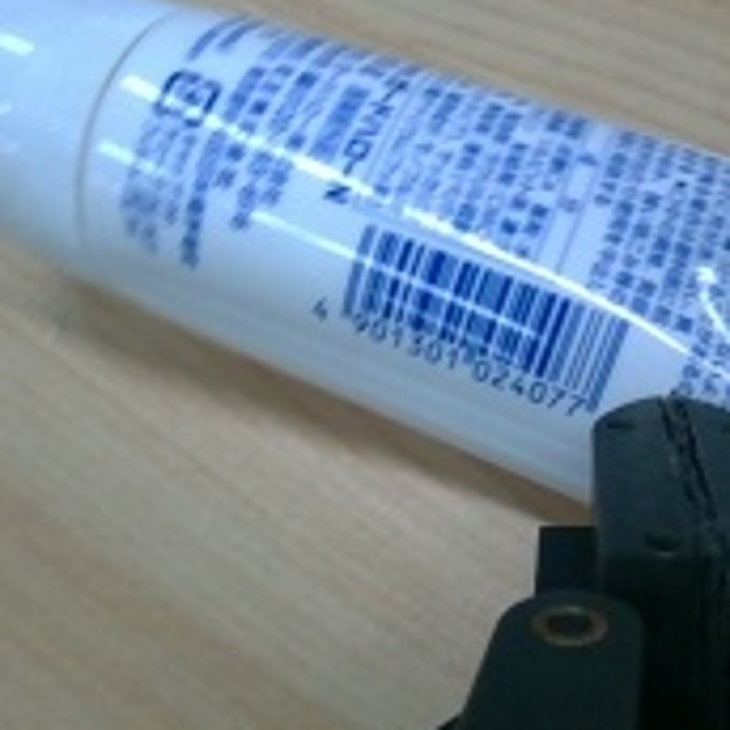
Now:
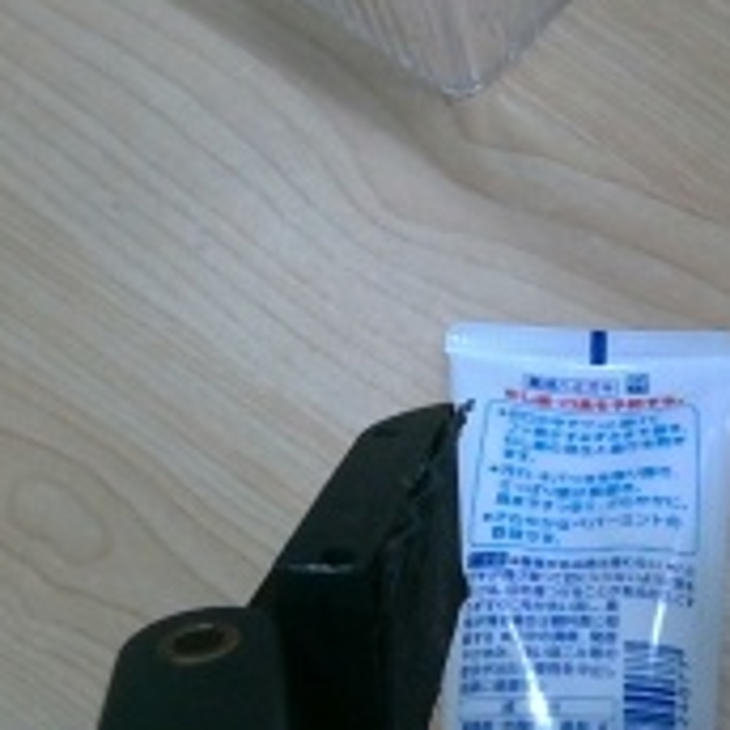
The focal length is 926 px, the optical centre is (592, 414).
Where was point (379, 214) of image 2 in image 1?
out of view
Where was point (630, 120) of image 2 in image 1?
out of view
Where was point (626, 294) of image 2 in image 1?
out of view
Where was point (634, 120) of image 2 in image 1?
out of view
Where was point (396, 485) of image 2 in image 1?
on the gripper
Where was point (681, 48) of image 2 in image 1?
out of view
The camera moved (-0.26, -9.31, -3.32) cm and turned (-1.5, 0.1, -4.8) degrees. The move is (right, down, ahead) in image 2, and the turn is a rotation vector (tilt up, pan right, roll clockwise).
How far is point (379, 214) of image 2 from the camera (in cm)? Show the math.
Same point in image 1: out of view, so can't triangulate
Depth by eye ≈ 20.6 cm
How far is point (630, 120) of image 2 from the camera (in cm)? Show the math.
Same point in image 1: out of view, so can't triangulate
Depth by eye ≈ 21.1 cm
